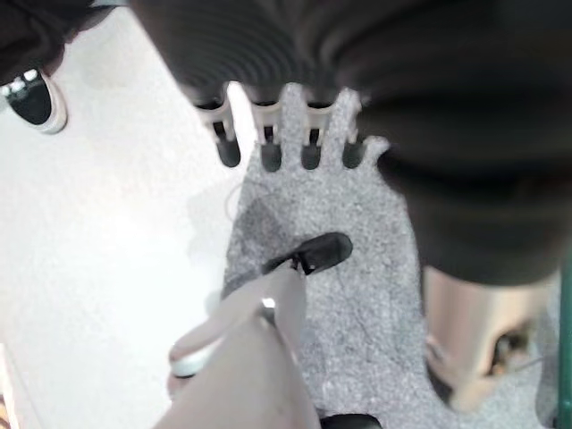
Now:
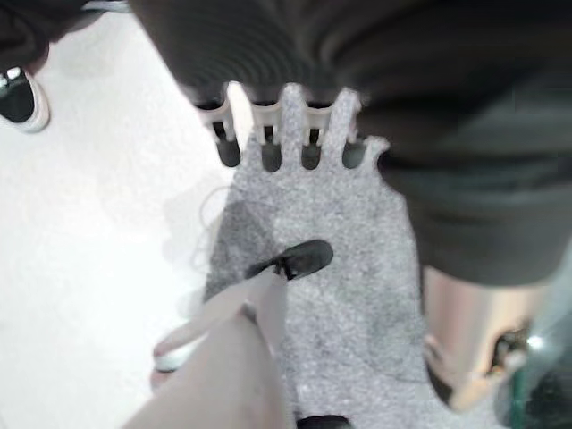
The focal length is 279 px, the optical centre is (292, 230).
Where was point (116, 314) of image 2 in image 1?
[137, 310]
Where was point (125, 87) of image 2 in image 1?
[138, 83]
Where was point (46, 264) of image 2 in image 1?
[69, 262]
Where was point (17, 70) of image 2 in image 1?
[34, 72]
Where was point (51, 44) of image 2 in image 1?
[65, 44]
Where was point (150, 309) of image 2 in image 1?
[170, 306]
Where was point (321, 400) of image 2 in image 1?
[347, 398]
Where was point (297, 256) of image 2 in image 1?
[314, 249]
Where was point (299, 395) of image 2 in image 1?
[324, 392]
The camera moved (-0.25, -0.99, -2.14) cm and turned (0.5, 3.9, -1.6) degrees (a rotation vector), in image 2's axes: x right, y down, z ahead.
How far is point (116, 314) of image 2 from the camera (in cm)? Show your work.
Same point in image 1: (137, 310)
Lens distortion: small
Without the rotation = (137, 310) rotated by (-0.5, -3.9, 1.6) degrees = (108, 311)
Shift in x = 108 - 116 = -8 px, too small to triangulate
Estimated depth ~ 59.5 cm
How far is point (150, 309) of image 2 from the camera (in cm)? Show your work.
Same point in image 1: (170, 306)
Lens distortion: small
Without the rotation = (170, 306) rotated by (-0.5, -3.9, 1.6) degrees = (144, 307)
Shift in x = 144 - 150 = -6 px, too small to triangulate
Estimated depth ~ 59.7 cm
